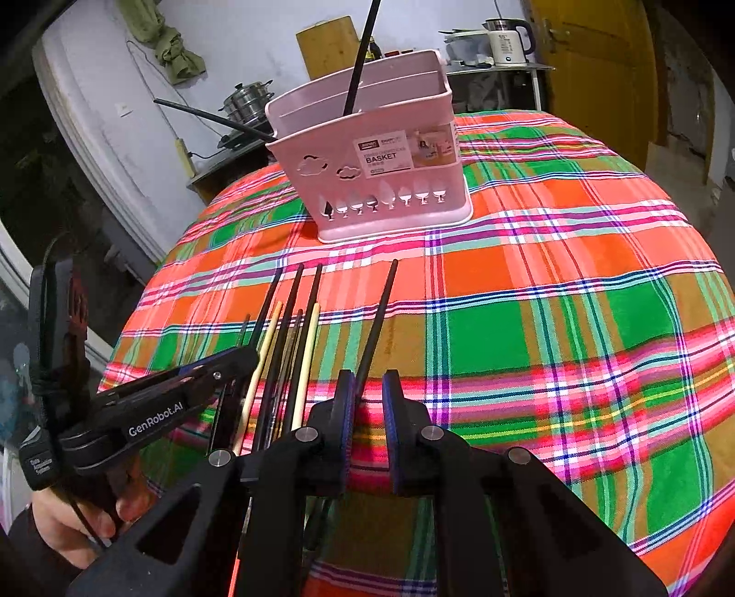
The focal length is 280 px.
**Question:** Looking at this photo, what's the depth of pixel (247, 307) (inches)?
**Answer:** 9.4 in, roughly.

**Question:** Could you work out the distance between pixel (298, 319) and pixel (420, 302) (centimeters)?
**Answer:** About 9.0 cm, straight-line.

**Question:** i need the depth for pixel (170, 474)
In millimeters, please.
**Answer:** Roughly 155 mm from the viewpoint.

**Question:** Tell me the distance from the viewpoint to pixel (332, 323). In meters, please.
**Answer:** I'd say 0.195 m.

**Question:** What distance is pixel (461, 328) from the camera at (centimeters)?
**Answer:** About 15.8 cm from the camera.

